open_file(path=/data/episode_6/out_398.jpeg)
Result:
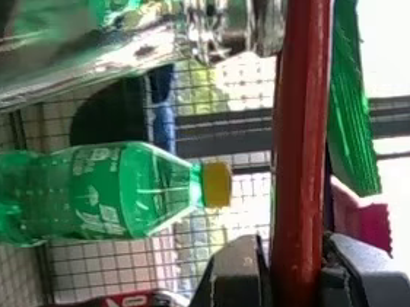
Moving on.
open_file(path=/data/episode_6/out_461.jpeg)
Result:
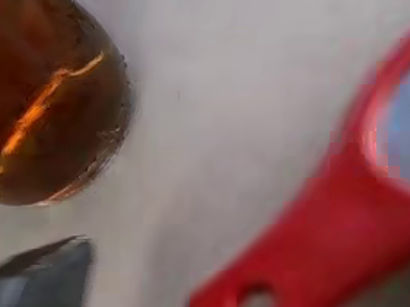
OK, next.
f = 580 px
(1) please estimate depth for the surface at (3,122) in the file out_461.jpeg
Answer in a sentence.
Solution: The range from the camera to the surface at (3,122) in the file out_461.jpeg is 0.129 meters.
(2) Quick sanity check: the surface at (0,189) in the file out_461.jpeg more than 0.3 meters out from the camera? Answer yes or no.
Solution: No.
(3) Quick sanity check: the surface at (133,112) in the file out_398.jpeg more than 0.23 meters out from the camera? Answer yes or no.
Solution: Yes.
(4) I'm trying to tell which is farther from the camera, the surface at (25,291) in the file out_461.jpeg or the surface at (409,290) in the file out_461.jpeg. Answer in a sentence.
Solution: Comparing how far the surface at (25,291) in the file out_461.jpeg and the surface at (409,290) in the file out_461.jpeg are from the camera, the farther is the surface at (409,290) in the file out_461.jpeg.
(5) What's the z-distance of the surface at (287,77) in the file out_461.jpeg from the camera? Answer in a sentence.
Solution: Looking through the camera, the surface at (287,77) in the file out_461.jpeg is about 0.132 meters away.
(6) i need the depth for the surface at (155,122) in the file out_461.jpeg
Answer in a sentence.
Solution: The estimated depth of the surface at (155,122) in the file out_461.jpeg from the camera is 0.145 meters.
